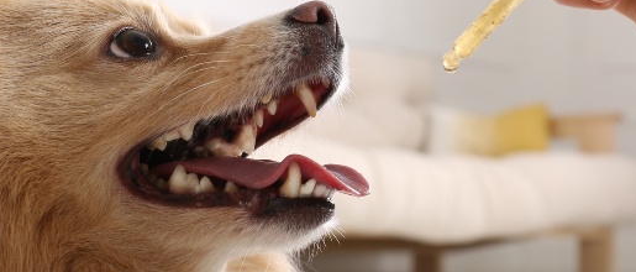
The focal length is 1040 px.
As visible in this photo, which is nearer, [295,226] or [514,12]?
[295,226]

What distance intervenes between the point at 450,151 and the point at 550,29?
210 cm

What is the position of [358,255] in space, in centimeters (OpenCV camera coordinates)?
(23, 67, 587)

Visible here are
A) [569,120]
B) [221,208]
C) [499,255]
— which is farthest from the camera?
[499,255]

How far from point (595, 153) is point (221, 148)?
4214 millimetres

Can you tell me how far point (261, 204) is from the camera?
1381mm

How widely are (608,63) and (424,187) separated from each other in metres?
2.93

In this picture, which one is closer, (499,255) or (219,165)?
(219,165)

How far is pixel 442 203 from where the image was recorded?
182 inches

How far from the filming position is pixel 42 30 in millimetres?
1507

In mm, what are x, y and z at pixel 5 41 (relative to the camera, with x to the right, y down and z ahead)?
(-445, -135, 1492)

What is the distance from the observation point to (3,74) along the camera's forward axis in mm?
1438

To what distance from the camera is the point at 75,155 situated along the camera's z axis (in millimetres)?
1396

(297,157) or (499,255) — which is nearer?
(297,157)

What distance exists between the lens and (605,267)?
5.61 m

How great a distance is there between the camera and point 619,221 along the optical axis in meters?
5.40

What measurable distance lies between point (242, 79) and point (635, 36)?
227 inches

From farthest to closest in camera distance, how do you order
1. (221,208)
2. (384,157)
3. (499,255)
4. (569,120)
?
(499,255) > (569,120) > (384,157) > (221,208)

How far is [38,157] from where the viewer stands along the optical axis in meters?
1.38

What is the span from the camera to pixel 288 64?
4.74ft

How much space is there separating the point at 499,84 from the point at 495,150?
4.84 ft

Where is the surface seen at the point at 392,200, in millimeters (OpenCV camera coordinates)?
(310, 271, 4364)

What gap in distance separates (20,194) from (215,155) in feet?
0.96
